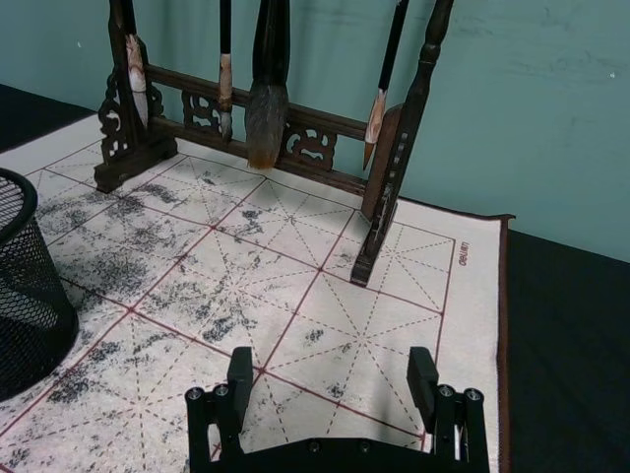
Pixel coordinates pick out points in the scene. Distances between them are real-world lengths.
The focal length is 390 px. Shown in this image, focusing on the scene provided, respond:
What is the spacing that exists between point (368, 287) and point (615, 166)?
0.823 ft

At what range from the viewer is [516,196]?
1.256 feet

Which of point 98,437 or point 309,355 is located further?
point 309,355

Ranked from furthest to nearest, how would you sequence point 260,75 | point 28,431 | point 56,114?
point 56,114
point 260,75
point 28,431

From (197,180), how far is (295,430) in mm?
262

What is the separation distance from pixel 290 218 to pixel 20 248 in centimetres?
21.3

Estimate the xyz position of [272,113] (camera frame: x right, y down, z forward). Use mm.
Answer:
(-32, -89, 277)

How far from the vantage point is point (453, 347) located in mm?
268

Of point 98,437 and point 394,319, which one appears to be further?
point 394,319

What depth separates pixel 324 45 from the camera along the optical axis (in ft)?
1.204

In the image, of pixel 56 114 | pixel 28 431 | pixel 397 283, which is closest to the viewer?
pixel 28 431

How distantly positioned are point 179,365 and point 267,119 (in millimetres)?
175

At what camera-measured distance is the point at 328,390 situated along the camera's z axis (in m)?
0.232

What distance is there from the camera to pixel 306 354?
0.250 meters

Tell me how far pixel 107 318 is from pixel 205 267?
2.94 inches

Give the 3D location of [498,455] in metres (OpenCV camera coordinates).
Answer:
(0.101, 0.121, 0.213)

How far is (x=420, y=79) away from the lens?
0.819ft

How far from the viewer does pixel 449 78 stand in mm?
347

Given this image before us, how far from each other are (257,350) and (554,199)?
0.316m

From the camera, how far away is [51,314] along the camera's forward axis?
0.702 ft

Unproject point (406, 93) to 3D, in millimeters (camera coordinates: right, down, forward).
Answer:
(85, -137, 365)

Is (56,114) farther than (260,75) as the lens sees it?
Yes

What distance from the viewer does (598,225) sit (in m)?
0.371
